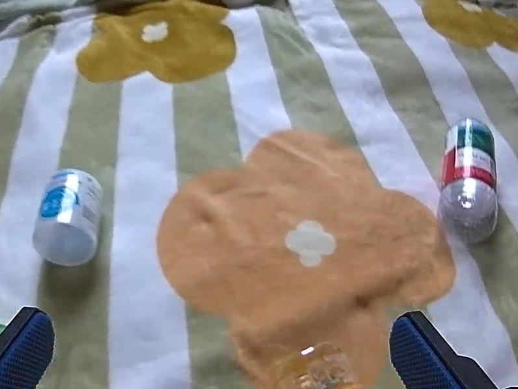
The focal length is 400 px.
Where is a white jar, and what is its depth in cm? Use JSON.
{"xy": [66, 236], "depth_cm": 33.6}
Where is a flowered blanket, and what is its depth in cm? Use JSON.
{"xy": [257, 115], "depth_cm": 48.1}
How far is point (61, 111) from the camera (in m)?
0.494
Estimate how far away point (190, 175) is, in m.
0.430
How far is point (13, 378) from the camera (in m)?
0.088
